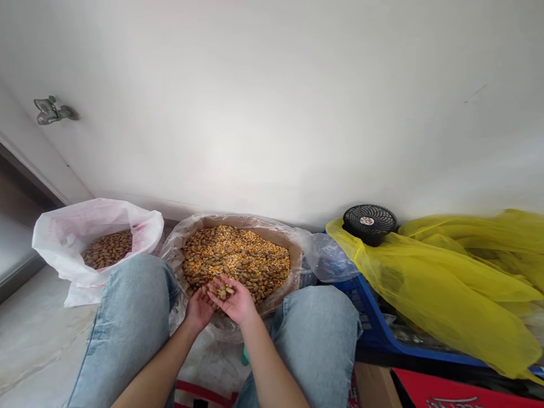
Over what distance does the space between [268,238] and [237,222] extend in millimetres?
177

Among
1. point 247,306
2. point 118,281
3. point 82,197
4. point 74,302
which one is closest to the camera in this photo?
point 118,281

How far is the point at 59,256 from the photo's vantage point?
1.133 feet

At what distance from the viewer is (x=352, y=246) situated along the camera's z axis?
610 mm

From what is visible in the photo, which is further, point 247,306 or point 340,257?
point 340,257

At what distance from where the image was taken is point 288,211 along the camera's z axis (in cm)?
78.0

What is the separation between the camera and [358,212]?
713 mm

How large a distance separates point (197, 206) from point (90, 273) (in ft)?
1.546

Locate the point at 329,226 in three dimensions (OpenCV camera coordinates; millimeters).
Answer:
(188, 104, 678)

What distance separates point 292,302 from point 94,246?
34.02 inches

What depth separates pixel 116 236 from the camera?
71.1 centimetres

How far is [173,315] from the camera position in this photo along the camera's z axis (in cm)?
44.8

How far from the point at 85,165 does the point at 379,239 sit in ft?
3.641

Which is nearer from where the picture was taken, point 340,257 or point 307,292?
point 307,292

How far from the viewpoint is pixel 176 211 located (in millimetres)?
783

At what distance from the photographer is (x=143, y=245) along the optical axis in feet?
1.883

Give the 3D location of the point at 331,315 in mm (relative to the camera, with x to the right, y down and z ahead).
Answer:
(107, 282, 377)

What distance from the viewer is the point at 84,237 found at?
61.4 cm

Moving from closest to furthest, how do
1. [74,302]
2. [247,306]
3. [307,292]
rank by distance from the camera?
[247,306] → [307,292] → [74,302]

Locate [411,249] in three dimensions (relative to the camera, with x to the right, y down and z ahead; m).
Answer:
(0.405, 0.183, 0.652)

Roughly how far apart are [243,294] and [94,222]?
2.161 feet

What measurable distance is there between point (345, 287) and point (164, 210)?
799 millimetres

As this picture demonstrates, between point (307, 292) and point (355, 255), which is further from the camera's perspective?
point (355, 255)
